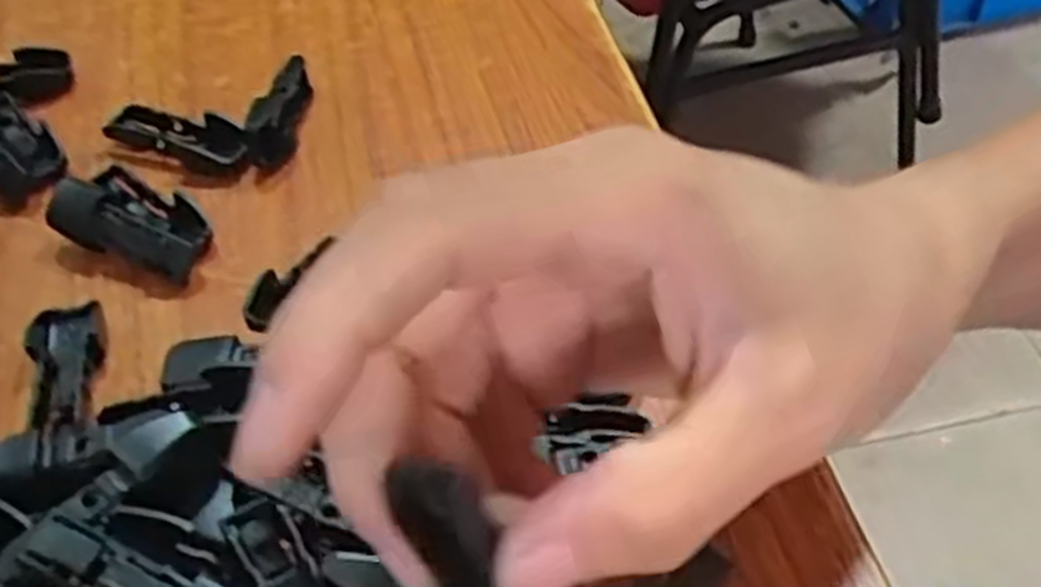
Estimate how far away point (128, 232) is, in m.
0.305
